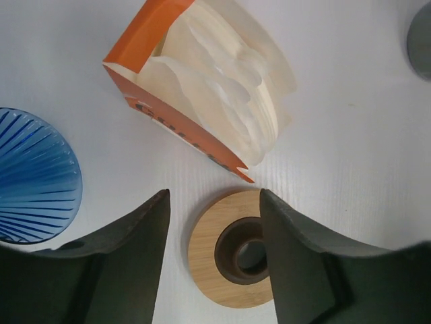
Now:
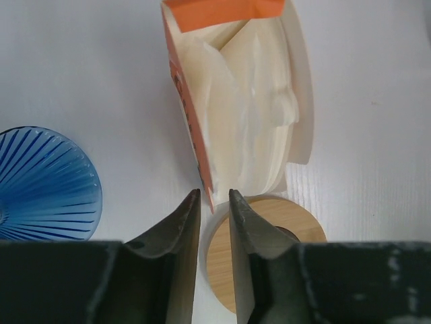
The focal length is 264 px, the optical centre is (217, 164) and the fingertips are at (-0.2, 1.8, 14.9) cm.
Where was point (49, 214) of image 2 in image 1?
[25, 201]
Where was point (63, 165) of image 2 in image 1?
[42, 150]
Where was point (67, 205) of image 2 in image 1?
[45, 192]
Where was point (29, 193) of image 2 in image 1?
[3, 178]
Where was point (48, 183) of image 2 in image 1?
[25, 169]
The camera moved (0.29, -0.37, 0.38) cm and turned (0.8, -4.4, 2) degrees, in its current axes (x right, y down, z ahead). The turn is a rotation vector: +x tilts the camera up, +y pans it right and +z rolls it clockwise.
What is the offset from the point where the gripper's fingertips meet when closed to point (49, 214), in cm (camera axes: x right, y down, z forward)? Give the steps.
Match in image 1: (25, 201)
Lens distortion: small
With the camera's turn undone = (25, 201) rotated by (-0.8, 4.4, -2) degrees = (55, 209)
Disparity in x = 55 − 49 = 6 px, too small to triangulate
Estimated depth ≈ 22.1 cm
Right of the camera ≈ -14.3 cm
Down from the camera ≈ 4.2 cm
Offset = (right, down, depth) − fingertips = (-14.3, 4.2, 22.1) − (-0.2, 1.8, 14.9) = (-14.1, 2.4, 7.2) cm
Between the fingers? no
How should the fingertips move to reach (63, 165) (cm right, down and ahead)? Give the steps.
Match in image 1: (42, 150)
Lens distortion: small
With the camera's turn undone = (42, 150) rotated by (-0.8, 4.4, -2) degrees = (70, 160)
Disparity in x = 70 − 63 = 7 px, too small to triangulate
Estimated depth ≈ 21.9 cm
Right of the camera = (x − centre x) × depth / focal length = (63 − 217) × 21.9 / 264 = -12.8 cm
Down from the camera = (y − centre y) × depth / focal length = (165 − 164) × 21.9 / 264 = 0.1 cm
Offset = (right, down, depth) − fingertips = (-12.8, 0.1, 21.9) − (-0.2, 1.8, 14.9) = (-12.6, -1.7, 7.0) cm
Between the fingers? no
